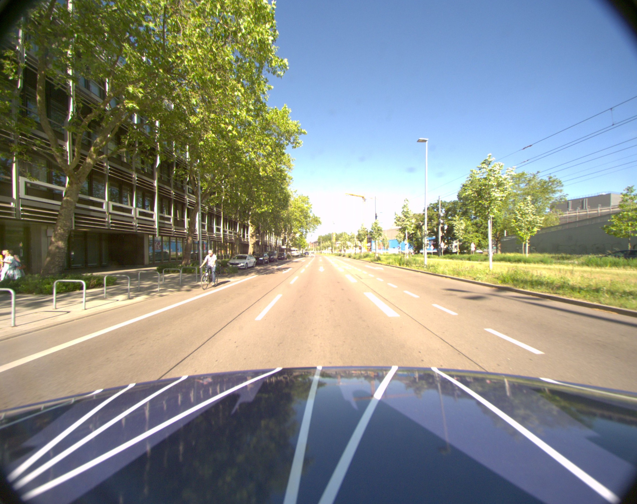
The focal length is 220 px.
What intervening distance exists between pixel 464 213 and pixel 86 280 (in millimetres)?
62298

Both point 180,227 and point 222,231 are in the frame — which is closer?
point 180,227

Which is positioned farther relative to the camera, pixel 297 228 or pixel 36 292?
pixel 297 228

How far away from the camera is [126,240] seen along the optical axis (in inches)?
838

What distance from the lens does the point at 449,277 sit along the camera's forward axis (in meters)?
11.3

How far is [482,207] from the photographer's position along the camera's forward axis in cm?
1157

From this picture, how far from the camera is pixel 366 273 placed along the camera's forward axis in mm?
15482

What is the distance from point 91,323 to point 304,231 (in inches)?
2192

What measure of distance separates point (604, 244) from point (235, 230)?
191ft

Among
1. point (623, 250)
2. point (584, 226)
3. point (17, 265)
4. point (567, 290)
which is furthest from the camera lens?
point (584, 226)

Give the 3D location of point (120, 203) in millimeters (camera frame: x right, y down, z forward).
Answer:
(-19090, -4884, 21388)

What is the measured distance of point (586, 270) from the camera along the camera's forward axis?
13685 mm

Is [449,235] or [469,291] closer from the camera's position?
[469,291]

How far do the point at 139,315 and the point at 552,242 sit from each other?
54876 millimetres

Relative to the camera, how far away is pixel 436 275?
1225cm

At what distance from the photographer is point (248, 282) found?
13110mm

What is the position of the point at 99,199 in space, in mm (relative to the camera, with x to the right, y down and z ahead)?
(-17157, -4283, 17462)

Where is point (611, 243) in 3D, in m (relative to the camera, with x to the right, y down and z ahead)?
(39.01, -1.47, 29.94)

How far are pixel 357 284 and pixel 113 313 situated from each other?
9182 mm

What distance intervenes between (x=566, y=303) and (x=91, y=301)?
1498cm

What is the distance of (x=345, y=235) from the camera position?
61.6 meters

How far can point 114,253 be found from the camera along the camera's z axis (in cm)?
2124

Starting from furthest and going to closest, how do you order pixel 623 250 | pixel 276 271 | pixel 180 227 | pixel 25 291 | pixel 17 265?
1. pixel 623 250
2. pixel 180 227
3. pixel 276 271
4. pixel 17 265
5. pixel 25 291
